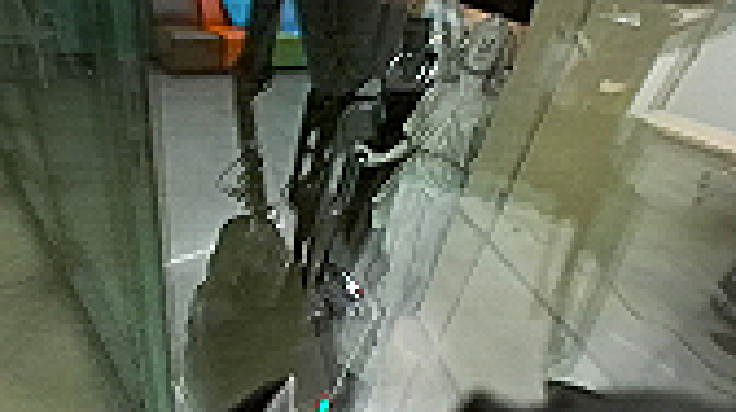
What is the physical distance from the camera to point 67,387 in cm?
121.1

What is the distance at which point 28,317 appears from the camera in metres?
1.38

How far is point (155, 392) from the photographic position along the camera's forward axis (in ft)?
3.22

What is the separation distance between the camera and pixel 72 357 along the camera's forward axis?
50.60 inches

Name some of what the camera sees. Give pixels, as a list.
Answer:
- glass (81, 199)

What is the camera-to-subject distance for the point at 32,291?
1467 mm

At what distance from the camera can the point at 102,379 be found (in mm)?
1244

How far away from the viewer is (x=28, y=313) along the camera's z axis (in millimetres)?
1396

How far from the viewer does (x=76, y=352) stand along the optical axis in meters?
1.30
